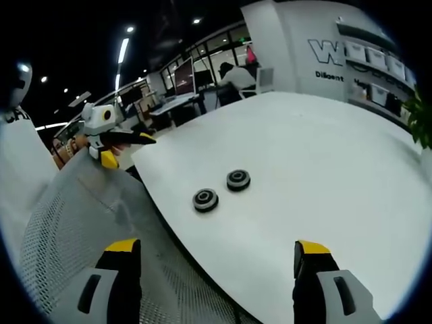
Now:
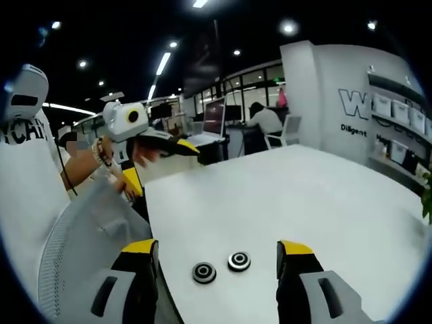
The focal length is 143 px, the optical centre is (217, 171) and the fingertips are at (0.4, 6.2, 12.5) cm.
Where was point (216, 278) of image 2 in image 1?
[218, 202]
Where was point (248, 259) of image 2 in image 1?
[247, 175]
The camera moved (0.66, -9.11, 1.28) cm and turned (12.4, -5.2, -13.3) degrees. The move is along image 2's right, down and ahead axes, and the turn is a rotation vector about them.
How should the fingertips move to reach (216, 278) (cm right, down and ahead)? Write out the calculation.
Match in image 1: (218, 202)
Lens distortion: too large to triangulate
Depth by eye ~ 20.9 cm
Right of the camera ~ -0.3 cm
Down from the camera ~ 19.8 cm
Offset = (right, down, depth) - fingertips = (-0.3, 19.8, 20.9) - (0.4, 6.2, 12.5) = (-0.7, 13.6, 8.4) cm
If I closed now, would that point be between the fingertips? no
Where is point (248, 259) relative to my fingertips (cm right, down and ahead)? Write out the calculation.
Match in image 1: (247, 175)
Lens distortion: too large to triangulate
Depth by eye ~ 22.6 cm
Right of the camera ~ 5.7 cm
Down from the camera ~ 16.5 cm
Offset = (right, down, depth) - fingertips = (5.7, 16.5, 22.6) - (0.4, 6.2, 12.5) = (5.3, 10.3, 10.1) cm
If I closed now, would that point be between the fingertips? no
